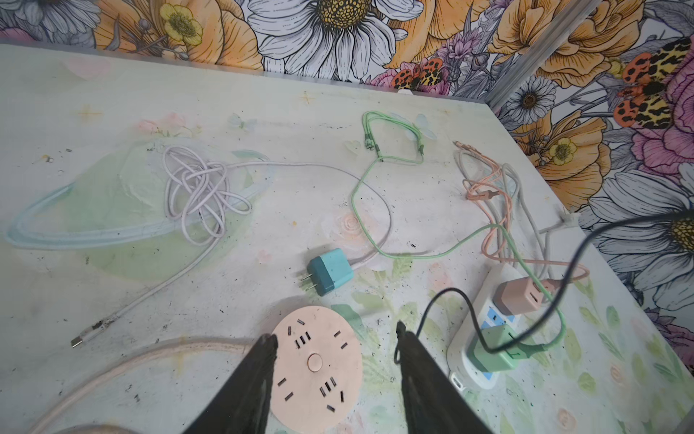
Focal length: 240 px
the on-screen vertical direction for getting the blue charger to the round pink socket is down
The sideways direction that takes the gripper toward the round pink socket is left.
